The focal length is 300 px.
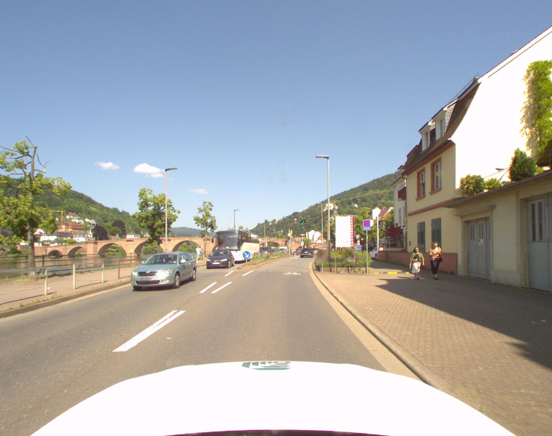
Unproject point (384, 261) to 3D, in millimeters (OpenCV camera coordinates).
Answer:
(11022, 4514, 31086)

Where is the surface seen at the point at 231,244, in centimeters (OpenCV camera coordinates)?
(-486, 288, 3201)

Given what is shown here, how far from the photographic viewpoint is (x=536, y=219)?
1073 cm

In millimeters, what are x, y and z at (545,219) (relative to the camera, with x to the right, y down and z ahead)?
(8809, 105, 10320)

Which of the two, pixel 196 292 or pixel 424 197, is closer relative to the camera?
pixel 196 292

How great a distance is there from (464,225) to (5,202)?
20569 mm

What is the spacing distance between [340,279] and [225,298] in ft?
21.0

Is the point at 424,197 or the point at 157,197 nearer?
the point at 424,197

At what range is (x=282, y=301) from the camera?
8.42 metres

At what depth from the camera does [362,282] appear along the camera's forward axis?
12397 millimetres

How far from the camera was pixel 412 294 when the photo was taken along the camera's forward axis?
927 centimetres

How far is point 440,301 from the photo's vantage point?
26.8 feet

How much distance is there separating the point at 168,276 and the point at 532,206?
13.3 meters

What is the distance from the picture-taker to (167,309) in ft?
23.7

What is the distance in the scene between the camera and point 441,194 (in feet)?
59.3

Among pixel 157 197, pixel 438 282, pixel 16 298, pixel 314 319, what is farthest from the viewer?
pixel 157 197

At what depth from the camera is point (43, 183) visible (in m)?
13.3

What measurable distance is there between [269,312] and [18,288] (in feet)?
33.1

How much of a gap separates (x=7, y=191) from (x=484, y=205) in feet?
70.3

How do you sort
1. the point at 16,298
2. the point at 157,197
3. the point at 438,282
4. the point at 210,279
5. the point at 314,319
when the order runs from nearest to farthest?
1. the point at 314,319
2. the point at 16,298
3. the point at 438,282
4. the point at 210,279
5. the point at 157,197

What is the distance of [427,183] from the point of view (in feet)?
66.4

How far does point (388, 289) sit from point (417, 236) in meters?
12.7

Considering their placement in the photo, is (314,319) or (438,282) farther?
(438,282)
